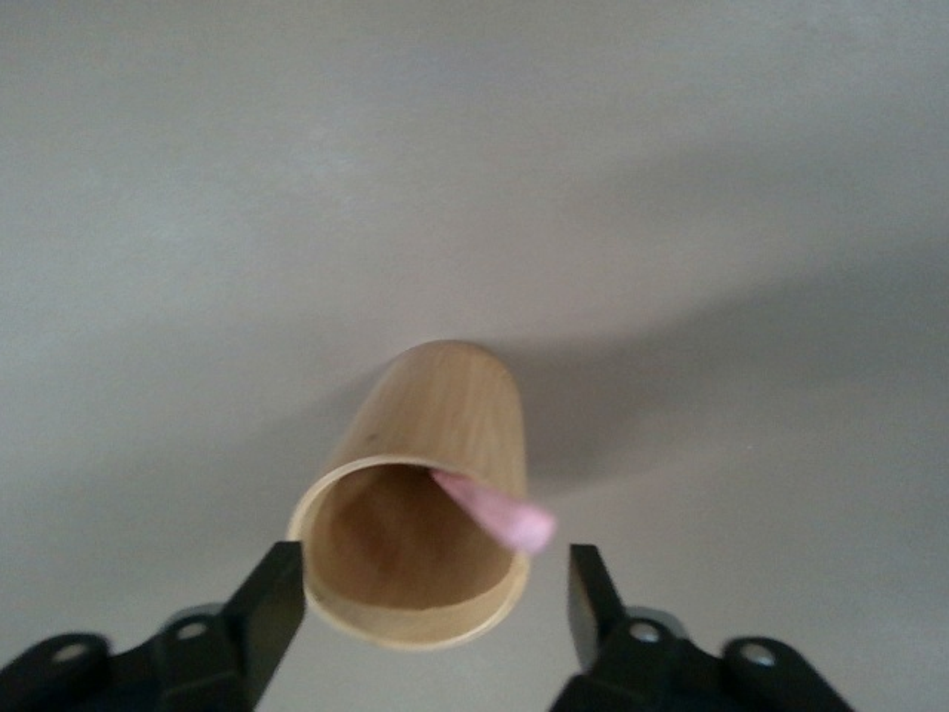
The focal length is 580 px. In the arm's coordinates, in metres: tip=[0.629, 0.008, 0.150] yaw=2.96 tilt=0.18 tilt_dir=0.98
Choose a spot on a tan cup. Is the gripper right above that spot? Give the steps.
Tan cup: pixel (404, 571)
Where the gripper would land: (476, 389)
Offset right in the picture ≈ -0.025 m
Offset up in the picture ≈ -0.048 m
Picture right, in the arm's axes = (cos(yaw), sin(yaw)) = (cos(2.96), sin(2.96)) = (-0.984, 0.181)
Picture up, in the arm's axes = (-sin(yaw), cos(yaw)) = (-0.181, -0.984)
Move = offset right * picture right + offset up * picture up = -0.025 * (-0.984, 0.181) + (-0.048) * (-0.181, -0.984) = (0.033, 0.043) m
Goal = tip + move = (0.629, 0.008) + (0.033, 0.043) = (0.662, 0.051) m
Distance to move = sqrt(0.033^2 + 0.043^2) = 0.054 m
Lined up (within 0.02 m)? 0.054 >= 0.02, so no
